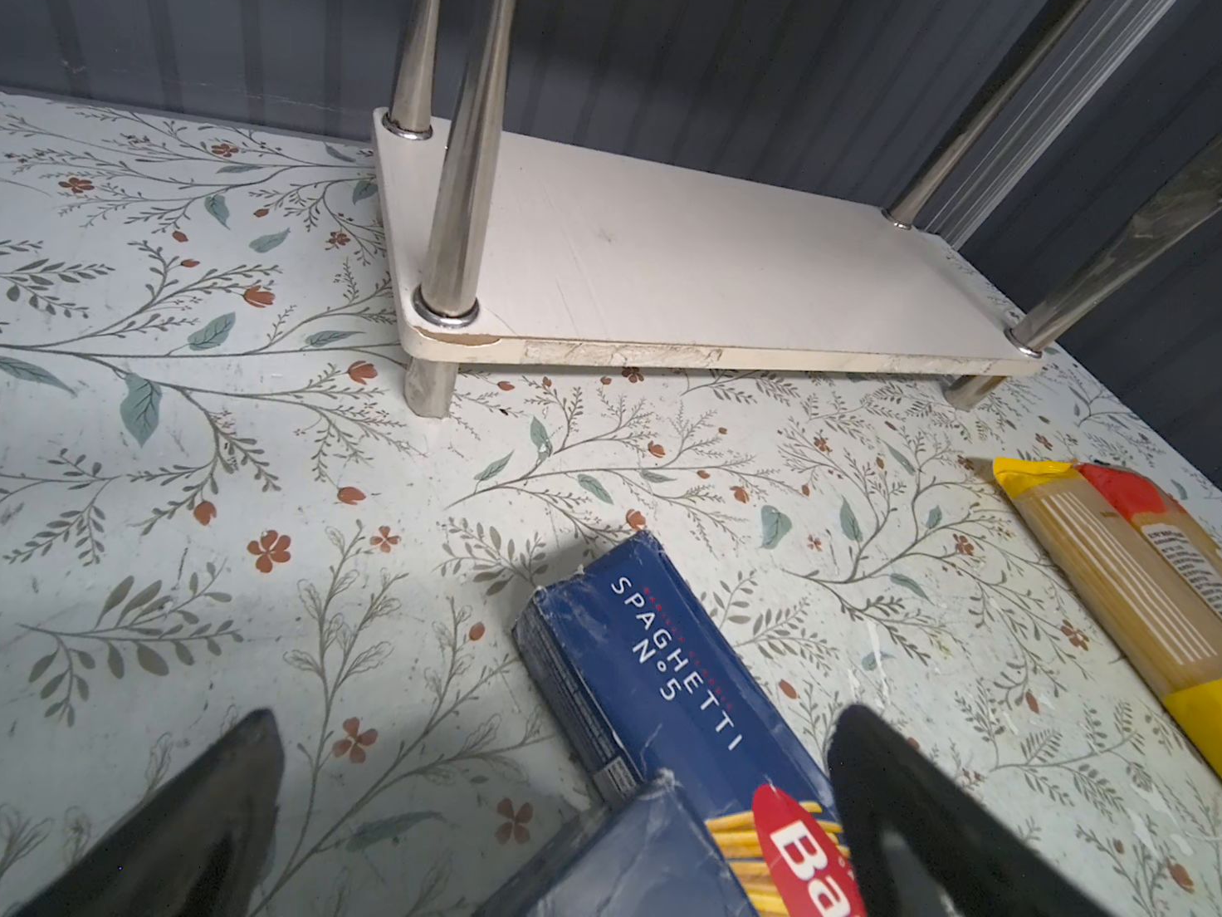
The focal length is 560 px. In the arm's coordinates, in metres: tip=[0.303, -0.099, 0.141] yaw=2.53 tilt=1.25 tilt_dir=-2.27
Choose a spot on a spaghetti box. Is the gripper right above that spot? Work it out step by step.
Spaghetti box: at (657, 700)
Going straight down, the gripper lands at: (444, 871)
Error right in the image ≈ 0.065 m
Error up in the image ≈ 0.043 m
Image right, in the arm's axes = (cos(yaw), sin(yaw)) = (cos(2.53), sin(2.53)) = (-0.819, 0.574)
Image up, in the arm's axes = (-sin(yaw), cos(yaw)) = (-0.574, -0.819)
Move = error right × image right + error up × image up = 0.065 × (-0.819, 0.574) + 0.043 × (-0.574, -0.819) = (-0.078, 0.002) m
Goal = tip + move = (0.303, -0.099) + (-0.078, 0.002) = (0.225, -0.097) m
Length of the move = √((-0.078)² + 0.002²) = 0.078 m
Lined up (within 0.02 m)? 0.078 ≥ 0.02, so no
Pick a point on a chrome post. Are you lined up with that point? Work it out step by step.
Chrome post: at (408, 119)
Going straight down, the gripper lands at: (444, 871)
Error right in the image ≈ -0.077 m
Error up in the image ≈ 0.331 m
Image right, in the arm's axes = (cos(yaw), sin(yaw)) = (cos(2.53), sin(2.53)) = (-0.819, 0.574)
Image up, in the arm's axes = (-sin(yaw), cos(yaw)) = (-0.574, -0.819)
Move = error right × image right + error up × image up = -0.077 × (-0.819, 0.574) + 0.331 × (-0.574, -0.819) = (-0.127, -0.315) m
Goal = tip + move = (0.303, -0.099) + (-0.127, -0.315) = (0.176, -0.414) m
Length of the move = √((-0.127)² + (-0.315)²) = 0.340 m
Lined up (within 0.02 m)? 0.340 ≥ 0.02, so no
